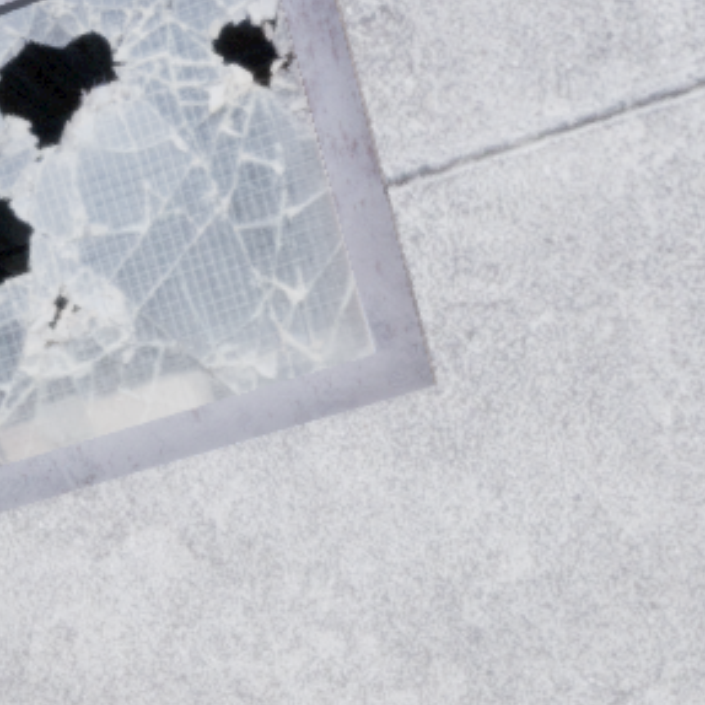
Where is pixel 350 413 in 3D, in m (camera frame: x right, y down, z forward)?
(-0.01, 0.14, 1.66)

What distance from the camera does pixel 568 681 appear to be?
5.44 feet

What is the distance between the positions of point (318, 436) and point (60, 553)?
0.62 m

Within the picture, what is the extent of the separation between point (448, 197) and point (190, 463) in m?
0.75

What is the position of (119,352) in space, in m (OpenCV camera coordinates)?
(-5.33, 0.09, 17.64)

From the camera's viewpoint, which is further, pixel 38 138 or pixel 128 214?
pixel 128 214

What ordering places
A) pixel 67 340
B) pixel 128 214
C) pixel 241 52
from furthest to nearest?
1. pixel 67 340
2. pixel 128 214
3. pixel 241 52

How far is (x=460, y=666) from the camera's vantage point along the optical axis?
5.41 feet

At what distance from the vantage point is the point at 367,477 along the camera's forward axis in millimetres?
1659

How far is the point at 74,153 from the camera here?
10622 millimetres

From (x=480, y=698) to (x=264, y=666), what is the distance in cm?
48

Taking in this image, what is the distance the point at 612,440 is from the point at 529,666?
51cm

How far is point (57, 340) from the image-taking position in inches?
692

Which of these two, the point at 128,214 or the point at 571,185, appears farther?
the point at 128,214

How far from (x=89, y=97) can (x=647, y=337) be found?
8.82m

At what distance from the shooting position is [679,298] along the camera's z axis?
171 cm

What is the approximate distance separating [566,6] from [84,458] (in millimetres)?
1310

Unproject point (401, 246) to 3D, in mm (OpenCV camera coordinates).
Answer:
(88, -194, 1703)

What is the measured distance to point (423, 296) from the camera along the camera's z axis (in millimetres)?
1684

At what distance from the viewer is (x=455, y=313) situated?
1.69 meters

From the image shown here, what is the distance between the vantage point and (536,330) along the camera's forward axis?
169 centimetres

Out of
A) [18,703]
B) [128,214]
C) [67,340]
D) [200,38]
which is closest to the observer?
[18,703]
